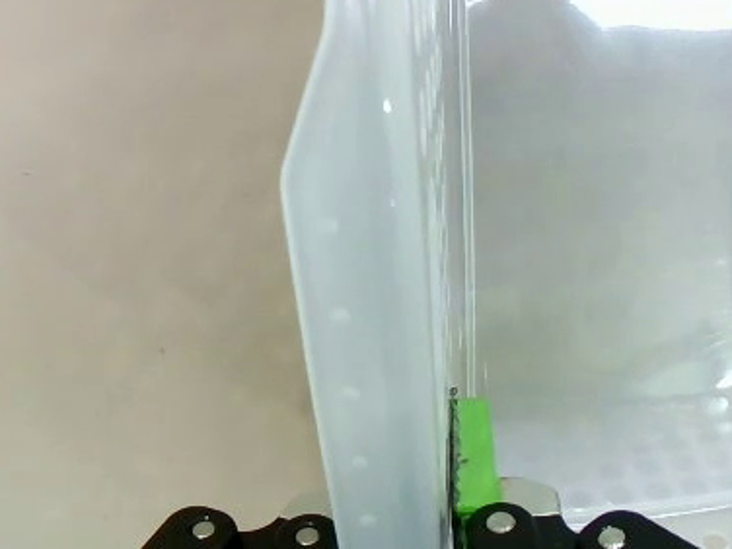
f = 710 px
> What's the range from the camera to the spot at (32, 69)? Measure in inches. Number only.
5.9
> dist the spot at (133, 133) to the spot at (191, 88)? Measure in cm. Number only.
1.8
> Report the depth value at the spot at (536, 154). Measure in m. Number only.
0.160
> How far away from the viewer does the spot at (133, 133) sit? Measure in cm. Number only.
15.6
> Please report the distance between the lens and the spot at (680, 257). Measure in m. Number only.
0.169
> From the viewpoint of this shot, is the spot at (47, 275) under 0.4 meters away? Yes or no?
yes
